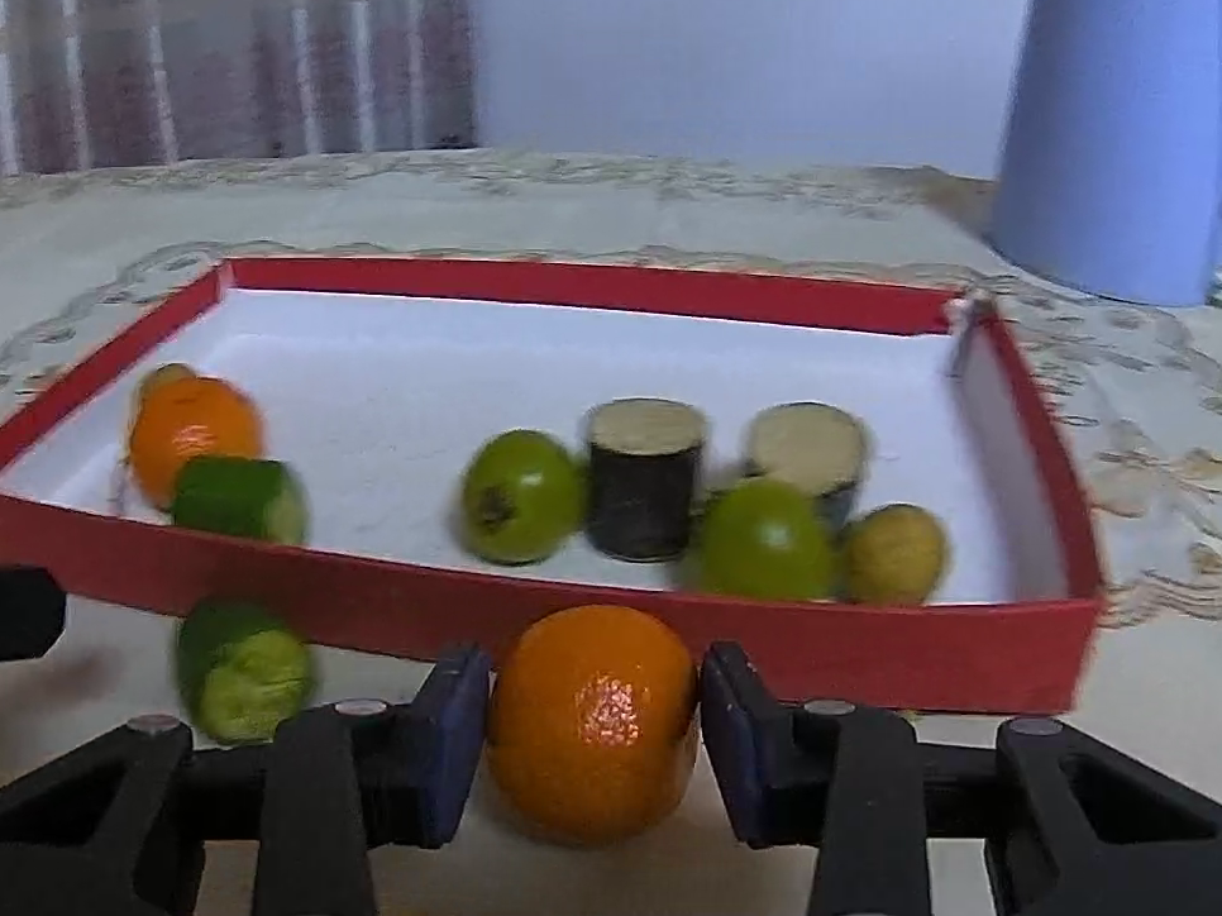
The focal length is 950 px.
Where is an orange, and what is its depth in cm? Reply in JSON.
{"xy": [591, 710], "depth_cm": 13.3}
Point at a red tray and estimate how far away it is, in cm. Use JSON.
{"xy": [381, 367], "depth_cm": 36.4}
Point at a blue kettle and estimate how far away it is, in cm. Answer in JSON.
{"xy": [1125, 185], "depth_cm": 43.7}
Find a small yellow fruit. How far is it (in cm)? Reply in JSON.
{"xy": [893, 556], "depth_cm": 22.3}
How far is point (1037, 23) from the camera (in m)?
0.45
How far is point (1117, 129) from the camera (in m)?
0.43
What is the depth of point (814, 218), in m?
0.55
